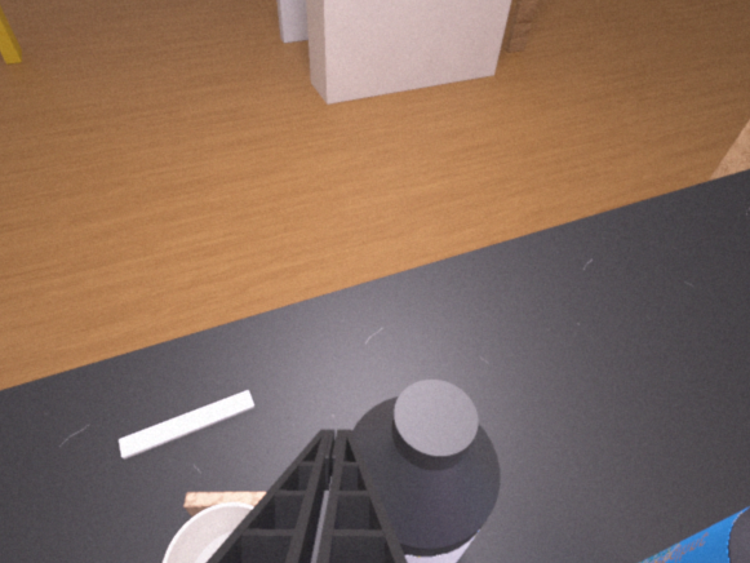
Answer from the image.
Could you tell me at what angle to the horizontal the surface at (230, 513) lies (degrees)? 89
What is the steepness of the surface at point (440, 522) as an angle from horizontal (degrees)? 54
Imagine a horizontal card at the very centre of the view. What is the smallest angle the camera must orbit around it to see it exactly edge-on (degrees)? 46
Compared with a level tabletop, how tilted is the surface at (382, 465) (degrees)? 54
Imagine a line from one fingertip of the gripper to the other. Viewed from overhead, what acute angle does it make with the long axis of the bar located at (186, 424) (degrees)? 27
